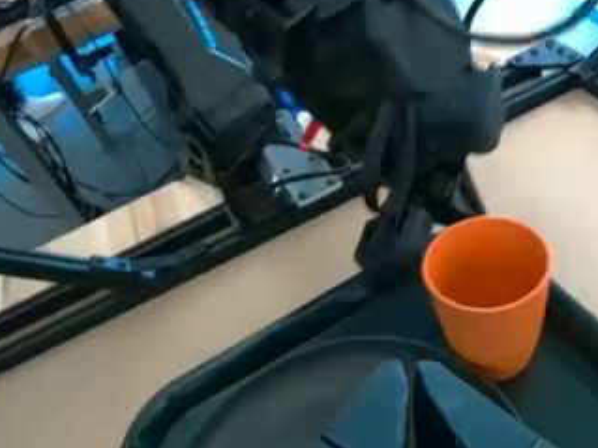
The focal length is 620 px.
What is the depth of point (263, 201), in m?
0.601
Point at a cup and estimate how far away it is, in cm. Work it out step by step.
Location: (488, 259)
Edge pixels: (486, 216), (486, 375)
Size in the image = 375 − 216 = 159 px
True size ≈ 11.3 cm
Depth = focal length × true size / size in the image = 620 × 11.3 / 159 = 44.1 cm
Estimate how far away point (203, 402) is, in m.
0.512
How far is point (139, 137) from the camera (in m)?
2.486
